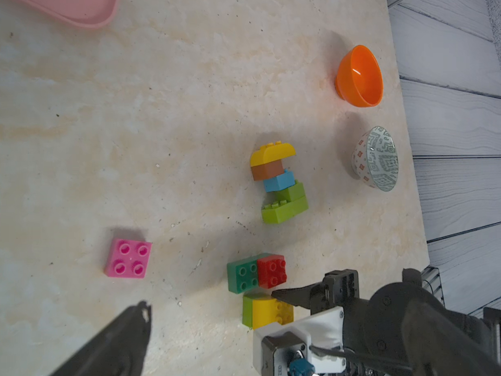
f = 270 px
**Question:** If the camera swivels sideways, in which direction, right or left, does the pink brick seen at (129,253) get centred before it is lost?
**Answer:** left

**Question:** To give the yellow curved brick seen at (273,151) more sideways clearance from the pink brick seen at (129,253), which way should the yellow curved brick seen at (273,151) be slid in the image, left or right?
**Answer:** right

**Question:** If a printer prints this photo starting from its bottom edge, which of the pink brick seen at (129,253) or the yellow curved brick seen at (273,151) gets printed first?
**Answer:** the pink brick

